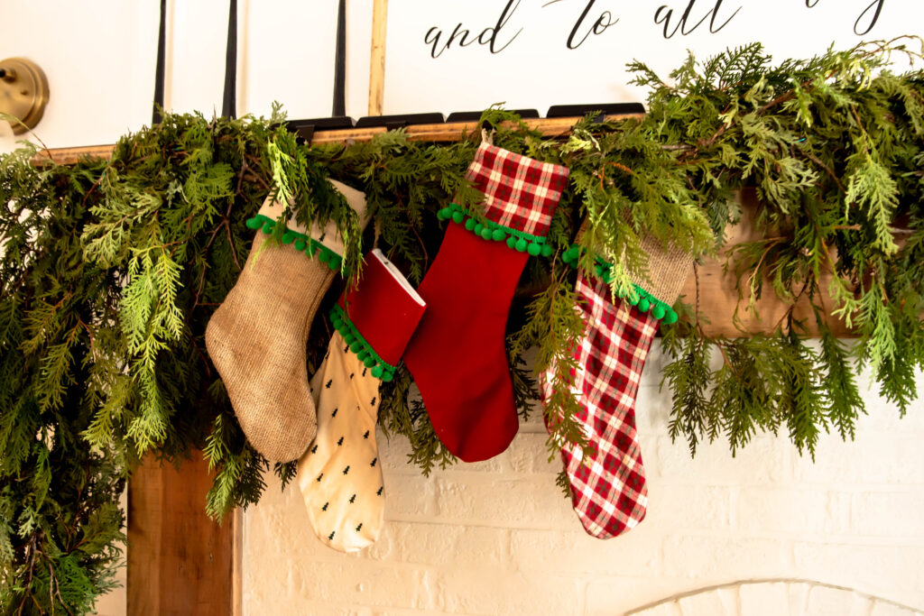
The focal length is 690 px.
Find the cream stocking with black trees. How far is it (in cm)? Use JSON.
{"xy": [355, 408], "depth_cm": 103.7}
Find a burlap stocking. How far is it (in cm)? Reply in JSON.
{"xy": [274, 329], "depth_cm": 98.6}
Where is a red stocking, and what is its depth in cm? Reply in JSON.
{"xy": [482, 303], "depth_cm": 98.7}
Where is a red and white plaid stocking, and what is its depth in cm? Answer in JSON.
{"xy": [614, 390], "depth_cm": 95.6}
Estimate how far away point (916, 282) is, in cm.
94.1
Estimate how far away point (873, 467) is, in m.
1.134
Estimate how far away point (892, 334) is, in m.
0.920
